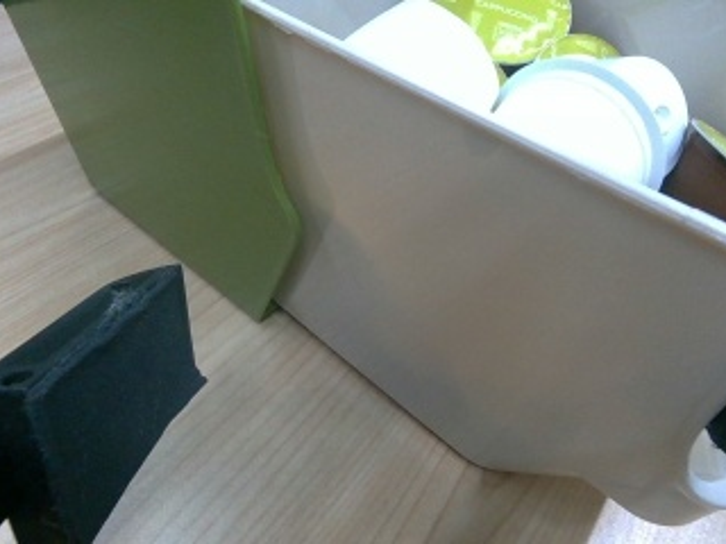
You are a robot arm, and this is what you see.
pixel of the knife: Not visible
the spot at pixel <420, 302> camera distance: 10.4 centimeters
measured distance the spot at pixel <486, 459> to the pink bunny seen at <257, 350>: Not in this picture
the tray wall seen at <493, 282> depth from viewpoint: 8.4 centimeters
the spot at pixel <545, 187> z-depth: 6.6 centimeters
